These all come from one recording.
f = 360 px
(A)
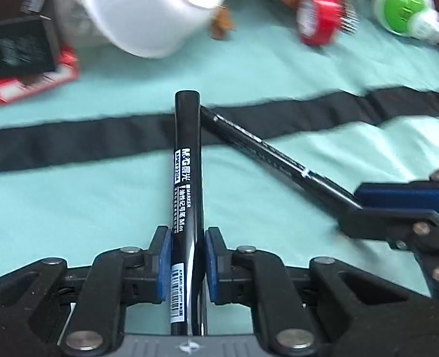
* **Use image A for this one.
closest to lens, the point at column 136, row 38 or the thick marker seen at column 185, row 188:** The thick marker seen at column 185, row 188
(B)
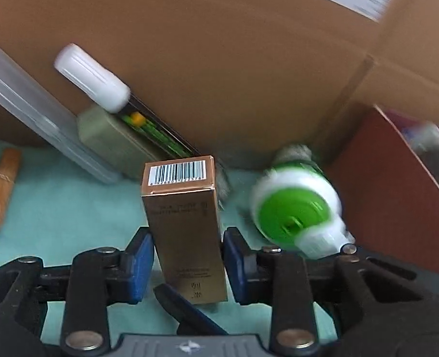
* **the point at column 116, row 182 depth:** 23.8 centimeters
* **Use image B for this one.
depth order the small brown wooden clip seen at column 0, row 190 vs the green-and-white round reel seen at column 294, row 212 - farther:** The green-and-white round reel
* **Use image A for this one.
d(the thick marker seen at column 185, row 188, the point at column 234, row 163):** 4.5 centimeters
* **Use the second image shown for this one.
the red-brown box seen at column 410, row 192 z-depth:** 23.7 centimeters
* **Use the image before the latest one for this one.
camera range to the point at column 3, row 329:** 5.6 centimeters
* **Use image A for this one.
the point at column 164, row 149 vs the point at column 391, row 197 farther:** The point at column 164, row 149
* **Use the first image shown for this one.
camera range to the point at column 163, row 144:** 20.5 centimeters
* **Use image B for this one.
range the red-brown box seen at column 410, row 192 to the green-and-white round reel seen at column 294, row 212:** 8.9 centimeters
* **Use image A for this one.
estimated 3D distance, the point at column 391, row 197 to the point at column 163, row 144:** 12.9 centimeters
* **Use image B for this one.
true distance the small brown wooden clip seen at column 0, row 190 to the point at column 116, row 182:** 8.1 centimeters
